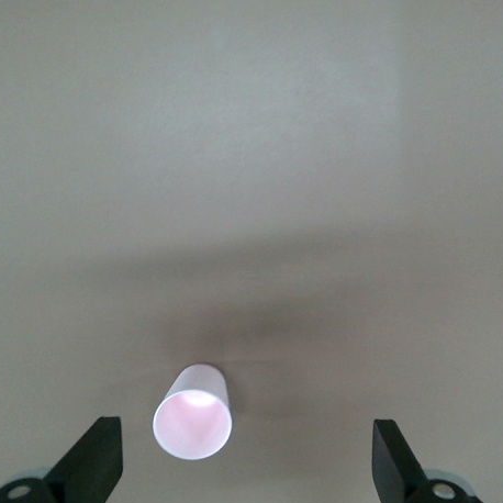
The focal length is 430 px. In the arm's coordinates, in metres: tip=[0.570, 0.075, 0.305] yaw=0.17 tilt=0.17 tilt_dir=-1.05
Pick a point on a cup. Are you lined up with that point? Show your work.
Cup: at (193, 415)
Where the gripper would land: (249, 256)
Gap right in the picture ≈ -0.068 m
Gap up in the picture ≈ -0.173 m
Picture right, in the arm's axes = (cos(yaw), sin(yaw)) = (cos(0.17), sin(0.17)) = (0.986, 0.169)
Picture up, in the arm's axes = (-sin(yaw), cos(yaw)) = (-0.169, 0.986)
Move = gap right × picture right + gap up × picture up = -0.068 × (0.986, 0.169) + (-0.173) × (-0.169, 0.986) = (-0.038, -0.182) m
New position = tip + move = (0.570, 0.075) + (-0.038, -0.182) = (0.532, -0.107) m
Length of the move = √((-0.038)² + (-0.182)²) = 0.186 m
Lined up (within 0.02 m)? 0.186 ≥ 0.02, so no
